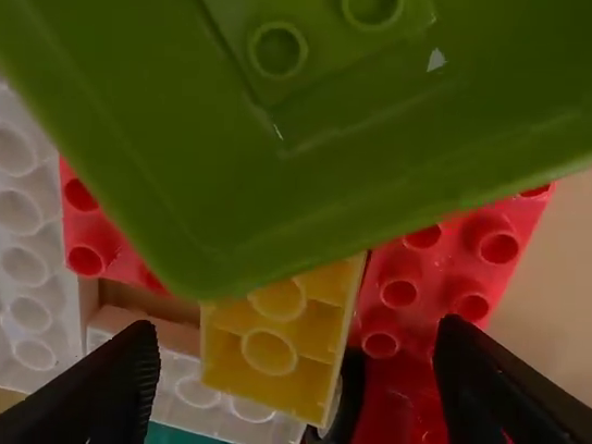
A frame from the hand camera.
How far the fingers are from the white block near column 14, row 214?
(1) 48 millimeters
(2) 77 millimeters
2
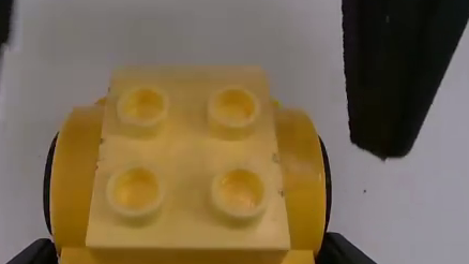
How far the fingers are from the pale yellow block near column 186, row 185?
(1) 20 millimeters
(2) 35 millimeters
2
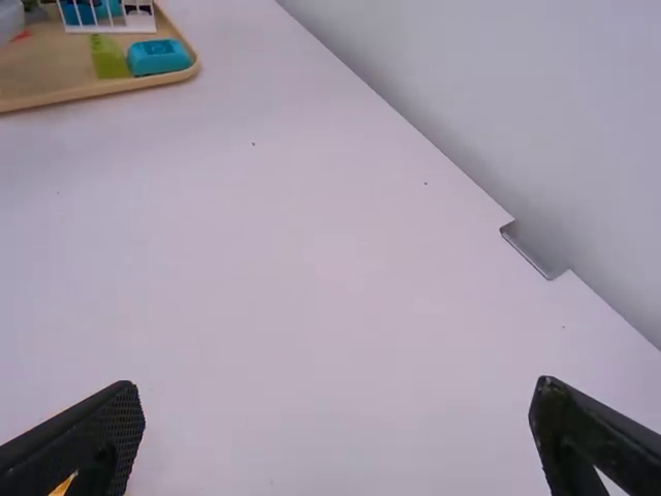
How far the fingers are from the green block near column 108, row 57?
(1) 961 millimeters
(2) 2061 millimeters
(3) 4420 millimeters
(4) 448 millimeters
4
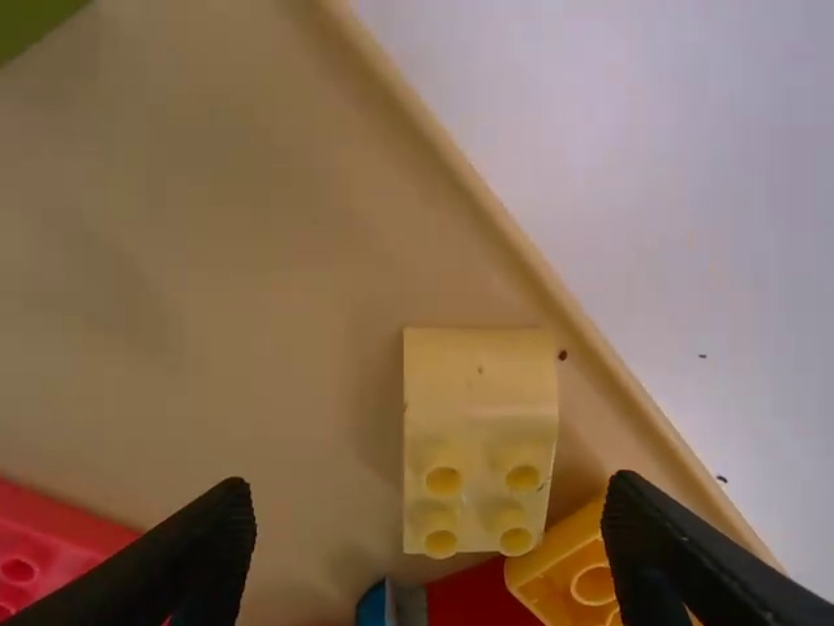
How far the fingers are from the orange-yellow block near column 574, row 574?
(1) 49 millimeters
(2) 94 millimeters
1
